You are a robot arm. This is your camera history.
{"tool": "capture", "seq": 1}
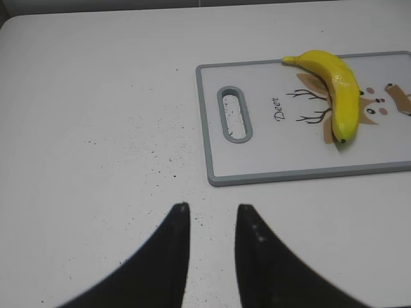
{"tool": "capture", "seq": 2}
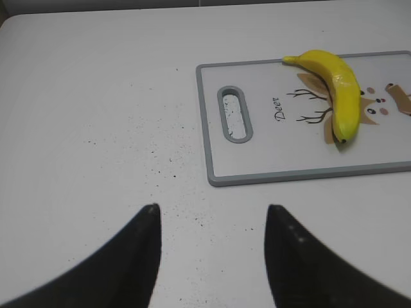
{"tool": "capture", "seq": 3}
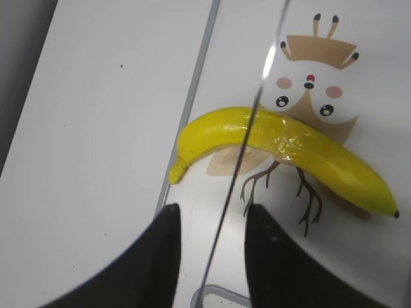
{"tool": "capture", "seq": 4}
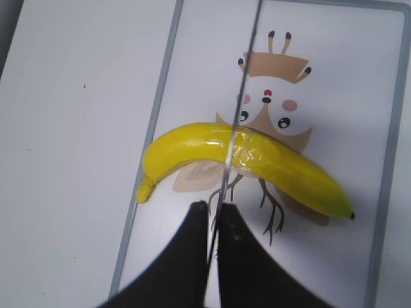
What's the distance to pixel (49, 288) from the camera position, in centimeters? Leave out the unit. 31.5
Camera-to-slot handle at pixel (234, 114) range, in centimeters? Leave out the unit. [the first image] 45.0
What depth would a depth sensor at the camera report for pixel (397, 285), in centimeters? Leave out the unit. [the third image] 24.6
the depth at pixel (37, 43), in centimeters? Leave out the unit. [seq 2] 56.1
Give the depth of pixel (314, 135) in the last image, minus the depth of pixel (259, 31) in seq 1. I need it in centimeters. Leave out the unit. -29.8
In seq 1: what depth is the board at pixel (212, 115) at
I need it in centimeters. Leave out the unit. 44.6
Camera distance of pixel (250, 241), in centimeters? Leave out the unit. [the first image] 9.0
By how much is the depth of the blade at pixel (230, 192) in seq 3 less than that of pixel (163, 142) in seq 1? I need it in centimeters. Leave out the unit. 13.6
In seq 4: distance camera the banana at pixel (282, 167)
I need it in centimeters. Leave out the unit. 25.2
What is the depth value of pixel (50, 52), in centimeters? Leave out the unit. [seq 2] 54.4
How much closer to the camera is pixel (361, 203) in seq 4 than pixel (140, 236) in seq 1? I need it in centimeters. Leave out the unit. 7.6
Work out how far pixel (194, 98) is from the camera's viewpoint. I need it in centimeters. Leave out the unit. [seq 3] 31.4
